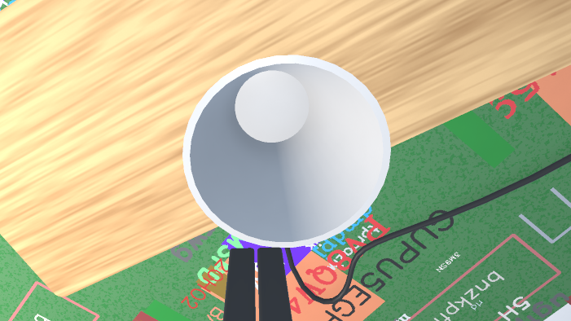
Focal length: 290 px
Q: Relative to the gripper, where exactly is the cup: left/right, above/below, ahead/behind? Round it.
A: Right by 2 cm, up by 1 cm, forward by 9 cm.
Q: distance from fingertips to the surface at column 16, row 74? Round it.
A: Approximately 21 cm.
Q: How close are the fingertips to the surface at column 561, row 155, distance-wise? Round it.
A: Approximately 26 cm.
